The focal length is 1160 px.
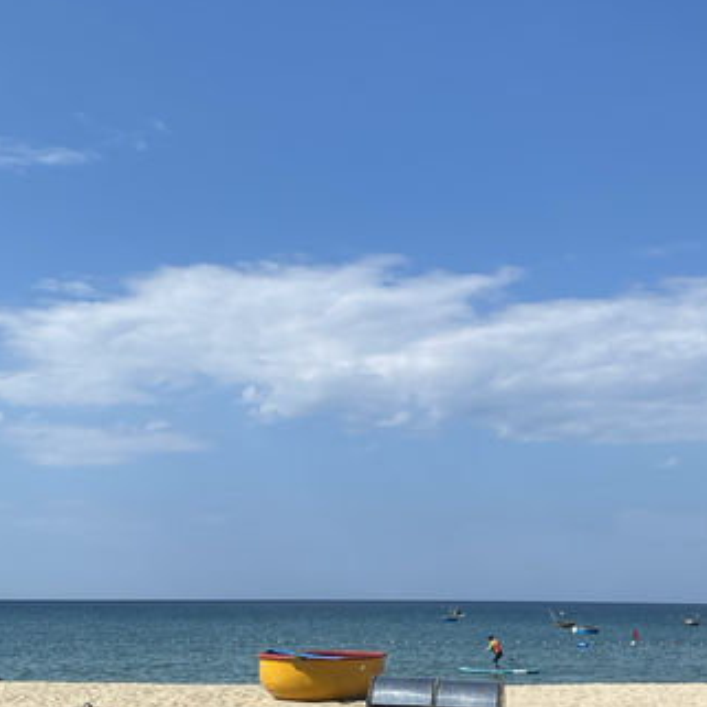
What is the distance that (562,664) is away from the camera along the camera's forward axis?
51042 millimetres

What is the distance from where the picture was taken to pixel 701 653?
64850 mm

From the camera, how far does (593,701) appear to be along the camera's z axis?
21703mm

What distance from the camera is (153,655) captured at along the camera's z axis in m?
58.6

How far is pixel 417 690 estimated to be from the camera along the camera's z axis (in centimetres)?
1006

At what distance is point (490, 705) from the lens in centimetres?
980

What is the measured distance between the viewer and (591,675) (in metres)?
43.8

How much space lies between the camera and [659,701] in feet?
71.9

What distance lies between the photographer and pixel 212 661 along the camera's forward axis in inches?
2100
